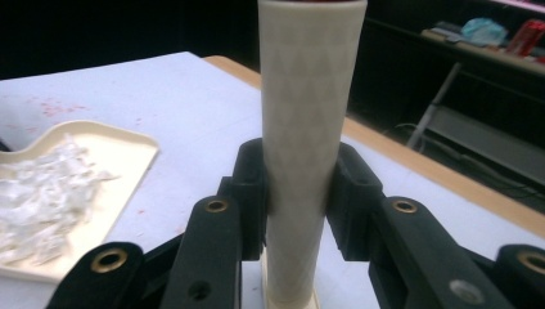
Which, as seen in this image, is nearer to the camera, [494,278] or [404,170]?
[494,278]

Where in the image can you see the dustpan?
(97, 169)

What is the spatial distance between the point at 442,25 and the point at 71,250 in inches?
57.49

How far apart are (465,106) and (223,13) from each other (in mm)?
1331

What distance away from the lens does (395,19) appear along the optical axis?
167.3 cm

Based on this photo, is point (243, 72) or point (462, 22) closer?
point (243, 72)

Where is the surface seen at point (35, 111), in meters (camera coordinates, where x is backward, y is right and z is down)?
(-0.359, -0.306, -0.055)

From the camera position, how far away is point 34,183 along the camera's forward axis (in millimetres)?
265

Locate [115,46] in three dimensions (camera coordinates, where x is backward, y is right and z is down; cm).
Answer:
(-108.6, -61.4, -41.9)

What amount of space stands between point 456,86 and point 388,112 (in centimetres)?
42.1

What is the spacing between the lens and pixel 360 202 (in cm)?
7.7

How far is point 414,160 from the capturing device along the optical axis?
464mm

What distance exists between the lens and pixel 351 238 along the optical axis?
0.264 ft

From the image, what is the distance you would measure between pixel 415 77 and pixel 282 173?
1.747 meters

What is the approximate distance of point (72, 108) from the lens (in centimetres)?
37.7

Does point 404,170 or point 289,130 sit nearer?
point 289,130

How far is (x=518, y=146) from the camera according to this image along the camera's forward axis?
1.325 metres

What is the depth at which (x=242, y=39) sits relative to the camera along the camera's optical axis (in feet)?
4.855
